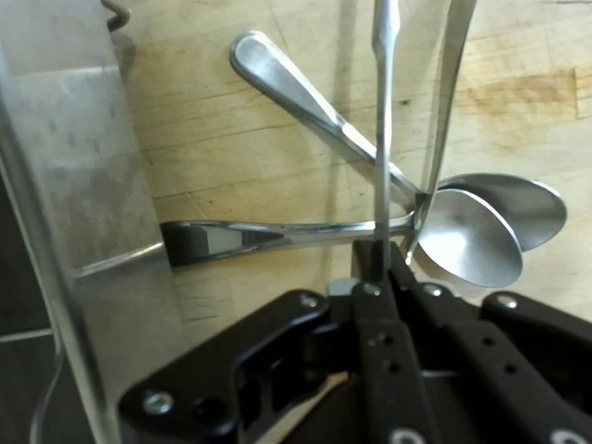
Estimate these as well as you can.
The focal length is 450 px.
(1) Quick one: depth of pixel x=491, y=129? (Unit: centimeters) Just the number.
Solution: 21.3
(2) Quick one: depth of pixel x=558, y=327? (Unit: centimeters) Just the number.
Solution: 10.9
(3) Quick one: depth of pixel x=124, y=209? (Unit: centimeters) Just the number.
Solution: 14.1
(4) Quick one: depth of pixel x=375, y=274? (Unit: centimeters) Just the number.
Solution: 14.0
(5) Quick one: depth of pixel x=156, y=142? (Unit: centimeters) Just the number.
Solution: 21.6
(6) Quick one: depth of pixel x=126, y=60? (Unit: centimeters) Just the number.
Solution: 20.8
